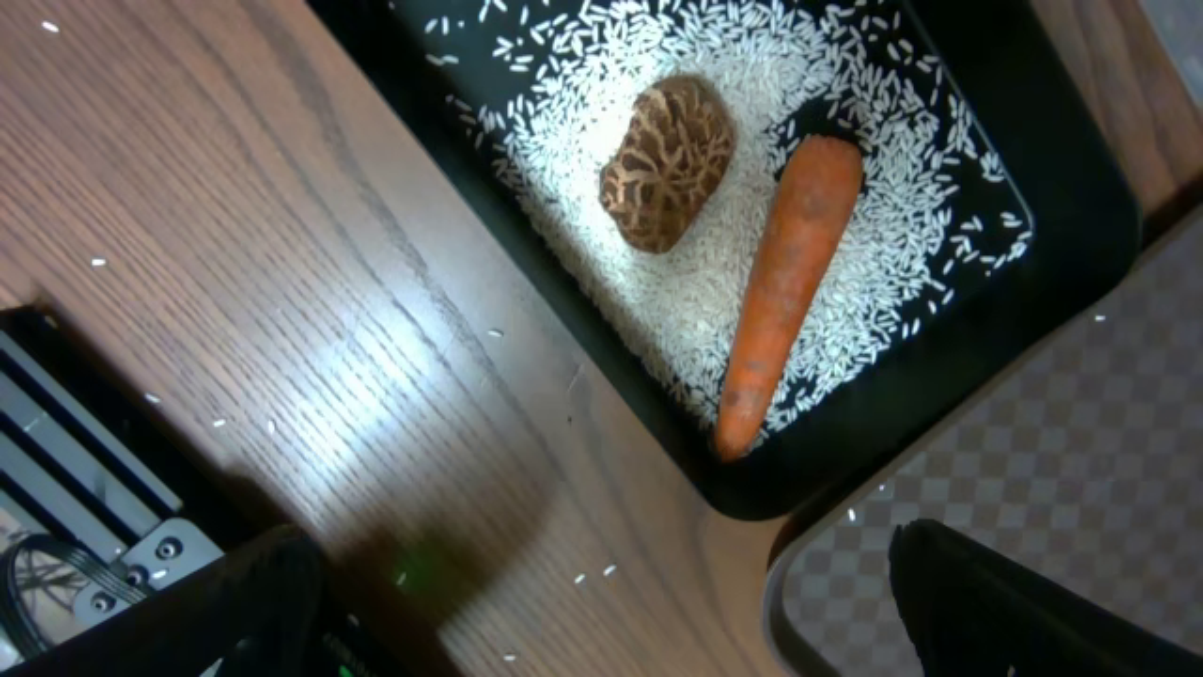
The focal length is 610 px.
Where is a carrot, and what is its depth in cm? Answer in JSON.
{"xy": [820, 179], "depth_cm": 22.1}
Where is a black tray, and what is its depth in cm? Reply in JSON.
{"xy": [984, 36], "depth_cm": 21.8}
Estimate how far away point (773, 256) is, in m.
0.23
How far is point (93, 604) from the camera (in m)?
0.23
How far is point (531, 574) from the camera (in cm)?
28.8
